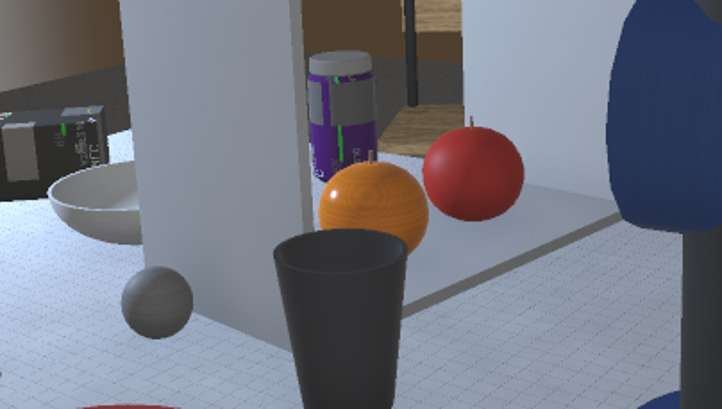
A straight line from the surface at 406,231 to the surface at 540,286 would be 0.101 m long.
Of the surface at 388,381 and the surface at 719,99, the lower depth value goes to the surface at 719,99.
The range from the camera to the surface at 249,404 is 0.641 m.
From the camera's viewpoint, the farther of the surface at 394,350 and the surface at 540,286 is the surface at 540,286.
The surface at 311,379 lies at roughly 0.614 m from the camera.
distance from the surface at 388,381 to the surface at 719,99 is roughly 0.263 m
